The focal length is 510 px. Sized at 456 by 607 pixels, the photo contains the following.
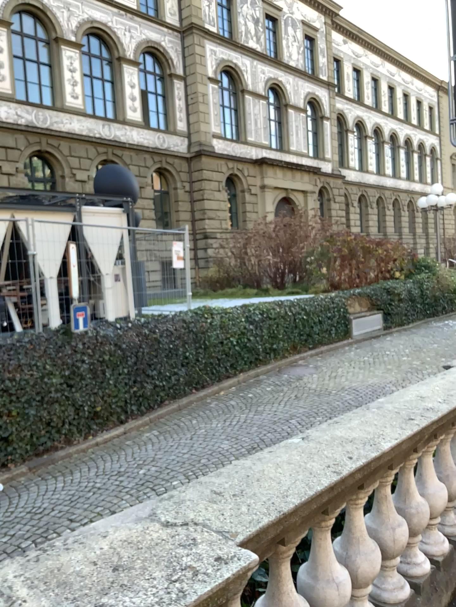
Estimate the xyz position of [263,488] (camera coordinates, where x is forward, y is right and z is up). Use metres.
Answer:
(1.42, 0.10, -0.54)

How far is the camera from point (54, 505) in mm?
1390

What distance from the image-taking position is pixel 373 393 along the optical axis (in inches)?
98.0

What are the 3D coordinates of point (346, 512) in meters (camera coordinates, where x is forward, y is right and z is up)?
(1.95, 0.46, -0.83)

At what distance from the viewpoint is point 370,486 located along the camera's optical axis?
191 centimetres

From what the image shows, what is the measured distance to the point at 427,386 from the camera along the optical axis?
257 cm

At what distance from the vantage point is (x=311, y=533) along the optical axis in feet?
5.91

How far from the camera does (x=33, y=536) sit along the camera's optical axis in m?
1.21

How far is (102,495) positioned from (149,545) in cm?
34

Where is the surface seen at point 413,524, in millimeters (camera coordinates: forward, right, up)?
(2455, 900, -1099)

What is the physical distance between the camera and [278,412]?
2176 mm

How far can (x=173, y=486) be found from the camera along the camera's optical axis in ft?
4.77

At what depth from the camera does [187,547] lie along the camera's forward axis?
1.13 metres

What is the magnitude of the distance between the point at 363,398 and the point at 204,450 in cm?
97
